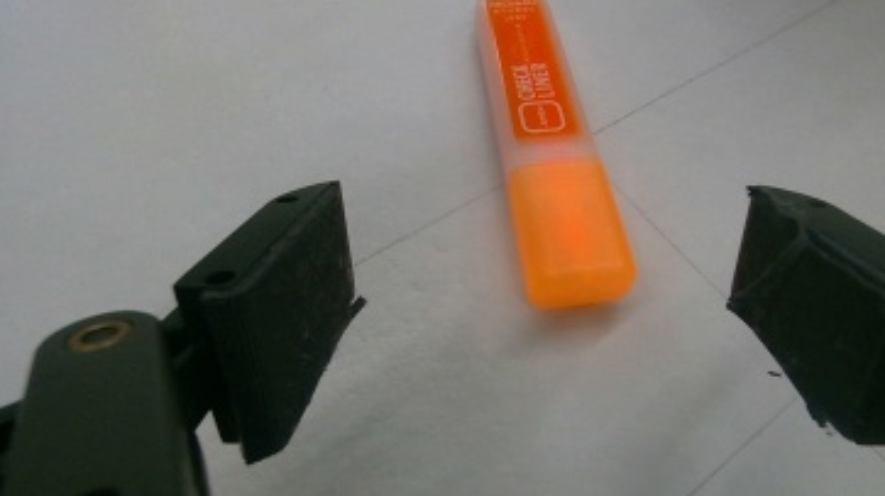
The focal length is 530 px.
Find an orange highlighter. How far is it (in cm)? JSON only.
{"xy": [553, 157], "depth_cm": 13.8}
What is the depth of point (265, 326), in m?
0.07
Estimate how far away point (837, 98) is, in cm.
17.9
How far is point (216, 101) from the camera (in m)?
0.17
